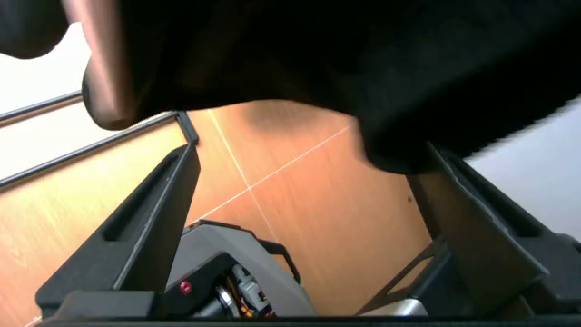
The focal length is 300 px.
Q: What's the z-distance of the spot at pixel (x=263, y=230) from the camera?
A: 118.8 centimeters
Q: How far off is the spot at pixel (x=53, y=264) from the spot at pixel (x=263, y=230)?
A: 67.5 centimeters
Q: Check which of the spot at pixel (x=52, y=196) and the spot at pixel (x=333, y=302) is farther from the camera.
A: The spot at pixel (x=333, y=302)
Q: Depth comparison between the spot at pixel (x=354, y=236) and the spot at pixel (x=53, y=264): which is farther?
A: The spot at pixel (x=354, y=236)
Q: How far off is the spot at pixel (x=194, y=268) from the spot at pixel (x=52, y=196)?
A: 49.5 centimeters
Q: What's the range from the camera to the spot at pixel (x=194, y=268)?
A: 81.9 centimeters
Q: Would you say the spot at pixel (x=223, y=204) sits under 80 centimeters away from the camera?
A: No
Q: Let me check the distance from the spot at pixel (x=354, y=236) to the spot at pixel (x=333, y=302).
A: 31.0 centimeters
